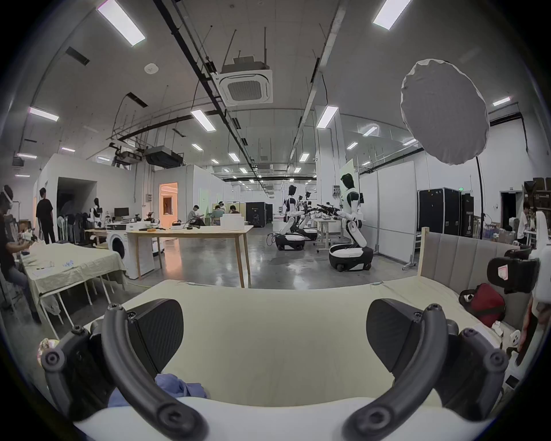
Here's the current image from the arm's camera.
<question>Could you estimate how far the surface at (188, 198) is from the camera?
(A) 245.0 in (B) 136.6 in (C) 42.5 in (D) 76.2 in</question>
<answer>(A) 245.0 in</answer>
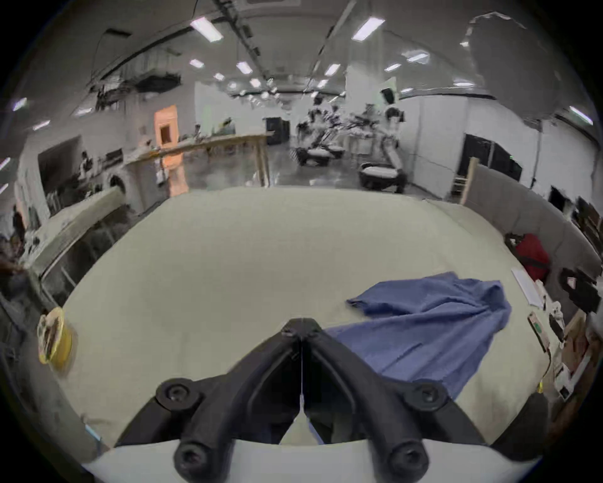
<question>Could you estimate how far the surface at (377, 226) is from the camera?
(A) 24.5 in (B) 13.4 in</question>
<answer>(A) 24.5 in</answer>
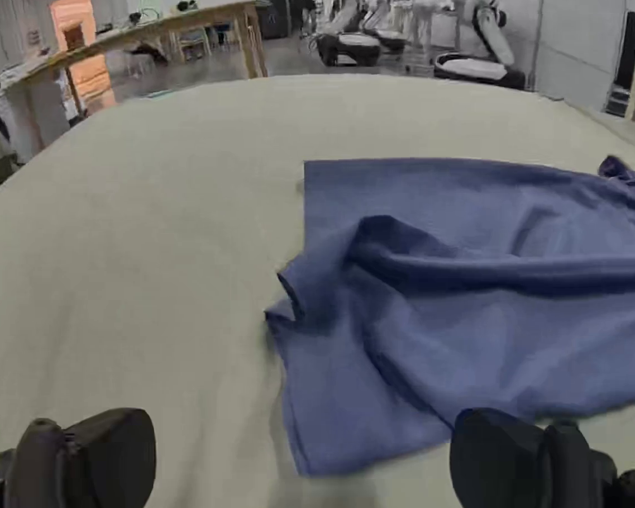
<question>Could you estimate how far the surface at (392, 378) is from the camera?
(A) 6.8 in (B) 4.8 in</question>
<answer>(A) 6.8 in</answer>
